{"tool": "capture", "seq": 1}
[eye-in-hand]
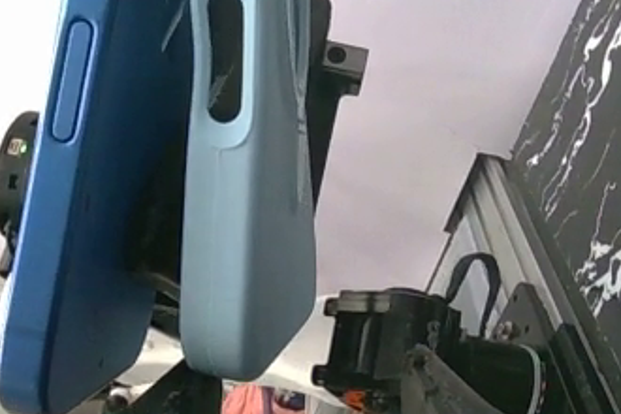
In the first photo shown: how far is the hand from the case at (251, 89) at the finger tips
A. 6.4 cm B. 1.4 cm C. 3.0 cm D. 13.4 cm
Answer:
A
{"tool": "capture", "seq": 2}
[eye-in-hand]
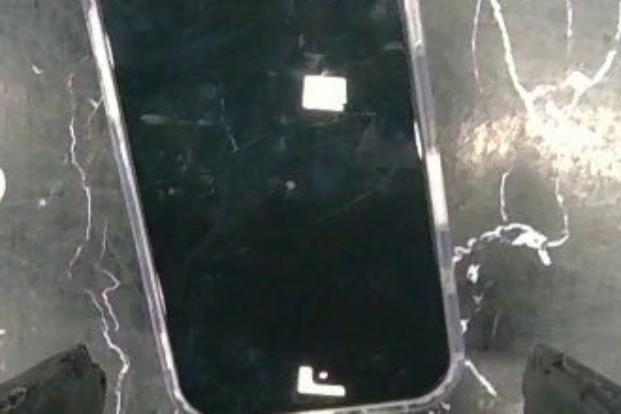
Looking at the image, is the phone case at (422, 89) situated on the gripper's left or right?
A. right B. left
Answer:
A
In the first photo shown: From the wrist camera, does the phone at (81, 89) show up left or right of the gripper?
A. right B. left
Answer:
B
